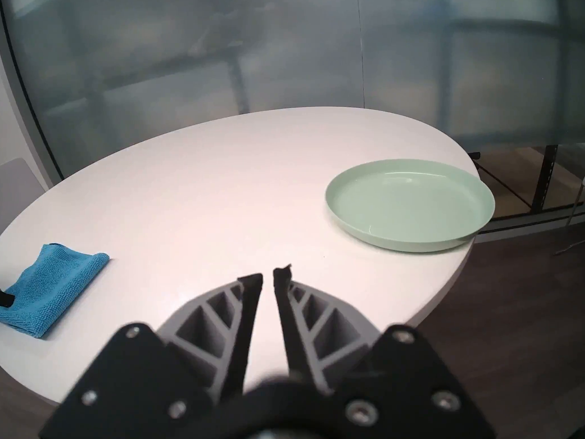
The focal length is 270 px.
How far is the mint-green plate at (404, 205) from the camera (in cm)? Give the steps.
Real size ≈ 17.7 cm
Edges: (327, 205), (494, 205)
Size in pixels = 494 - 327 = 167 px
Depth = focal length · real size / size in pixels = 270 · 17.7 / 167 = 28.6 cm
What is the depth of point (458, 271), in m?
0.229
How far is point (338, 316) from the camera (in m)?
0.086
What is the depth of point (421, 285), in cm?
21.6
